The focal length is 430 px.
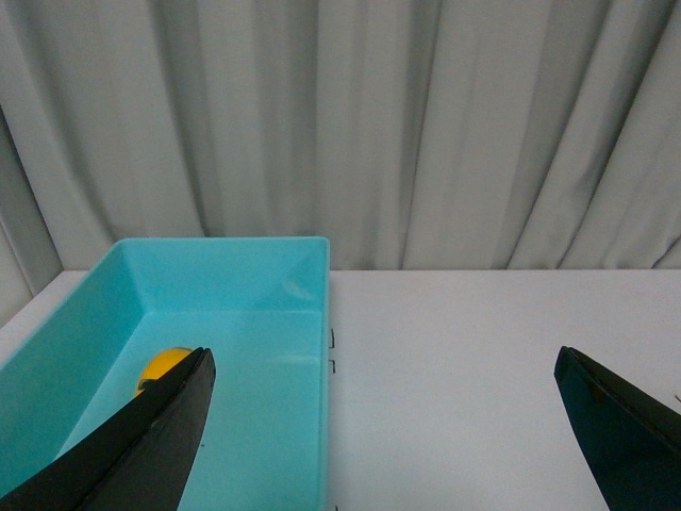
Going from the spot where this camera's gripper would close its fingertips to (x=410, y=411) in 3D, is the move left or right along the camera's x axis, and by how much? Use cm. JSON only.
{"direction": "right", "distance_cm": 5.8}

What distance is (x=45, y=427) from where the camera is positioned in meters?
0.343

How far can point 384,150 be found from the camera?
0.466 meters

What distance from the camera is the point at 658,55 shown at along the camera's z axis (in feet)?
1.346

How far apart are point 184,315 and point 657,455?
0.489 m

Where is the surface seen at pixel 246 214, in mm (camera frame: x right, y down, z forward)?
(-111, -56, 503)

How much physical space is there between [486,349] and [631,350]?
0.166 meters

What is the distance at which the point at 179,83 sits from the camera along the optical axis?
438 millimetres

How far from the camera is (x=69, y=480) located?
0.201 ft

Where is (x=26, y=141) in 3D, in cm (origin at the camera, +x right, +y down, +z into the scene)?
(-33.6, -12.9, 45.0)

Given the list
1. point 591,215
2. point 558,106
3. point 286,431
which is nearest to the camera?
point 286,431

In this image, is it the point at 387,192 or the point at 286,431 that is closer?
the point at 286,431

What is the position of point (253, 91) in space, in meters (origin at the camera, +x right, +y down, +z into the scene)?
(-0.086, -0.170, 0.423)

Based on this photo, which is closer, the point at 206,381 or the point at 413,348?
the point at 206,381

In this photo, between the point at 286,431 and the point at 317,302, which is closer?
the point at 286,431

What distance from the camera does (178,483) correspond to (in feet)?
0.275

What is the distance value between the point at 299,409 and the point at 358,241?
225 mm

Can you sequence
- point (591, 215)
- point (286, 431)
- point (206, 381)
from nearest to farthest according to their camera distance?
point (206, 381), point (286, 431), point (591, 215)

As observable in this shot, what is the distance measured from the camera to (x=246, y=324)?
19.48 inches

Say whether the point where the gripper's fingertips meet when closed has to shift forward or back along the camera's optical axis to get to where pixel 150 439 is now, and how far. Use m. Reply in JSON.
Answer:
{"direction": "back", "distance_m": 0.029}

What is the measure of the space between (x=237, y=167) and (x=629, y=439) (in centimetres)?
44.7

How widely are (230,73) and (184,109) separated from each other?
0.074 meters

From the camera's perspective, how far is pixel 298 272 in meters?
0.462

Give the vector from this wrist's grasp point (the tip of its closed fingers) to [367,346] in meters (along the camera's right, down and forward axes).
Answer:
(0.022, 0.074, 0.377)

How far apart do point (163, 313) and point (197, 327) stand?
48mm

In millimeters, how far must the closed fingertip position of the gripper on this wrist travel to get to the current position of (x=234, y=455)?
306

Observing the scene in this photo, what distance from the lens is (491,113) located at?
43.4 centimetres
